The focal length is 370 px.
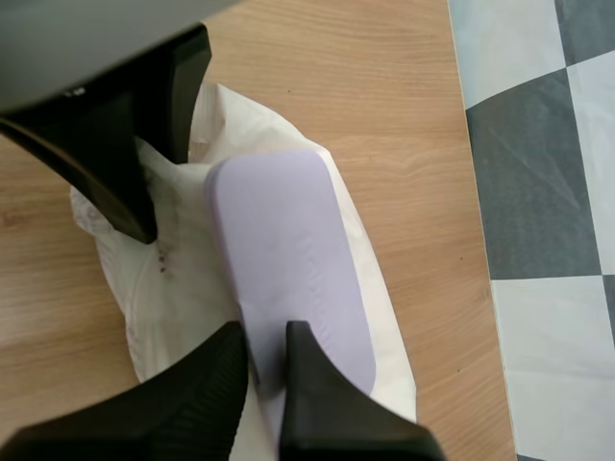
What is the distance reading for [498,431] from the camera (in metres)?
0.314

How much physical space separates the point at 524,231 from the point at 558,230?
2.5 centimetres

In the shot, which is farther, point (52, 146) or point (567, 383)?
point (567, 383)

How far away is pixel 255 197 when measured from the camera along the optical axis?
11.9cm

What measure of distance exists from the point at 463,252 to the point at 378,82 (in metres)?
0.154

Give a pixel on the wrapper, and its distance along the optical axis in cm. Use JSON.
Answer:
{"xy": [174, 289], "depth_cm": 13.7}

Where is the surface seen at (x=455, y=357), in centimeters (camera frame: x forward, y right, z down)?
(29.3, 11.5, 9.8)

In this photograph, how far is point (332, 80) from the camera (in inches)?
9.95

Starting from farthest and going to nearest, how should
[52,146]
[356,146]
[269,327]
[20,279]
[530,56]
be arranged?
[530,56] > [356,146] > [20,279] > [269,327] > [52,146]

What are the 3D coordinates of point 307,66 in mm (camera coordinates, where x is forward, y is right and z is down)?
(243, -2, -110)

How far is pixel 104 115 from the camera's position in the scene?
0.091 metres

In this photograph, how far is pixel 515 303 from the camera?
31.5 centimetres

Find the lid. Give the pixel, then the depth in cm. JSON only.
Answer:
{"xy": [289, 250], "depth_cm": 12.4}

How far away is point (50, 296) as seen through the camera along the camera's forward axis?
16.1 centimetres

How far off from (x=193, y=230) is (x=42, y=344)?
9.4 centimetres

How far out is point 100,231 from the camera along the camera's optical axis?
16.1cm

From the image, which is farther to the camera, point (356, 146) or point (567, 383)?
point (567, 383)

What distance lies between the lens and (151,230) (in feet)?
0.442

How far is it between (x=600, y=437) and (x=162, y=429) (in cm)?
35.6
